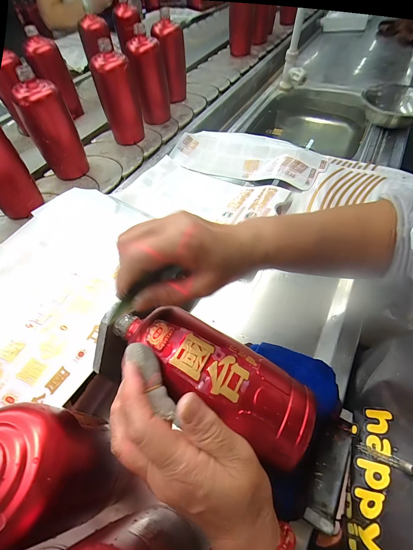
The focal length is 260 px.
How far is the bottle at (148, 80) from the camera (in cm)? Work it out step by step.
Edges: (136, 24), (161, 124)
Physical span ≈ 26.0 cm
Apparent span = √((161 - 136)² + (124 - 24)²) = 103 px
Distance = focal length · physical span / apparent span = 260 · 26.0 / 103 = 65.6 cm
